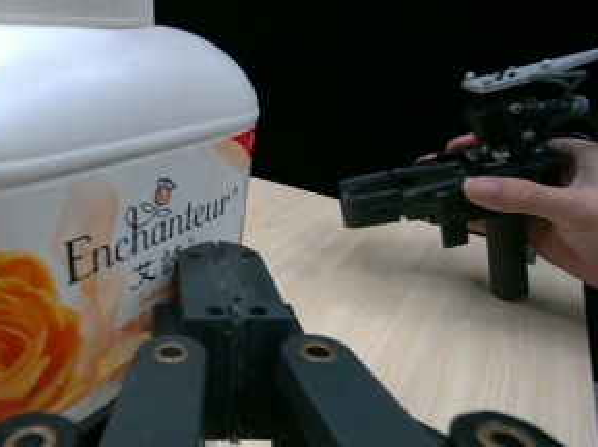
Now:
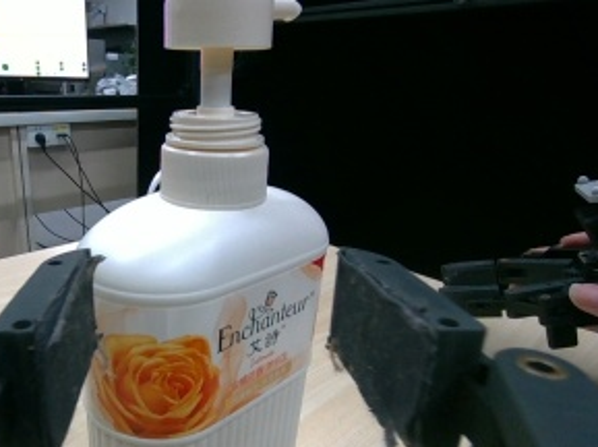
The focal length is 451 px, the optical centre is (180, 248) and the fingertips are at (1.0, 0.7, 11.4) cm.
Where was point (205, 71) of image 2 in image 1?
out of view
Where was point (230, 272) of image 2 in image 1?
[77, 133]
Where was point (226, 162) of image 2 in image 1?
out of view
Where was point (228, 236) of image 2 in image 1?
[80, 70]
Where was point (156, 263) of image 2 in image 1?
out of view
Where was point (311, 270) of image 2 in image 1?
[231, 151]
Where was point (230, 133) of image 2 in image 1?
out of view
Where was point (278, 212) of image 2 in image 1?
[171, 44]
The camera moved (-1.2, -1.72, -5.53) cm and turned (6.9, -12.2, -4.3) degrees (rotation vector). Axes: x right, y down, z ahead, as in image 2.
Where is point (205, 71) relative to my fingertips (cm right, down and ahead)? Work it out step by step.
Match in image 1: out of view, so can't triangulate
Estimated depth ≈ 13.4 cm
Right of the camera = (x - centre x) × depth / focal length = (205 - 180) × 13.4 / 451 = 0.7 cm
Down from the camera = (y - centre y) × depth / focal length = (71 - 248) × 13.4 / 451 = -5.3 cm
From the fingertips = (right, down, depth) - fingertips = (0.7, -5.3, 13.4) - (1.0, 0.7, 11.4) = (-0.3, -6.0, 2.0) cm
Would closing now pinch that exact spot? no
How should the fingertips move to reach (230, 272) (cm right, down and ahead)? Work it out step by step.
Match in image 1: (77, 133)
Lens distortion: small
Without the rotation = (77, 133) rotated by (-6.9, 12.2, 4.3) degrees = (182, 188)
Parallax in y = 188 - 272 = -84 px
Pixels from centre = 188 - 248 = -60 px
Depth = (focal length × move down - pixels from centre × move ahead) / parallax = (451 × (-1.72) - (-60) × (-5.53)) / (-84) = (-775.72 - 331.8) / (-84) = -1107.52 / (-84) = 13.2 cm
Right of the camera = (x - centre x) × depth / focal length = (230 - 180) × 13.2 / 451 = 1.5 cm
Down from the camera = (y - centre y) × depth / focal length = (272 - 248) × 13.2 / 451 = 0.7 cm
From the fingertips = (right, down, depth) - fingertips = (1.5, 0.7, 13.2) - (1.0, 0.7, 11.4) = (0.5, 0.0, 1.8) cm
Would closing now pinch that exact spot? no
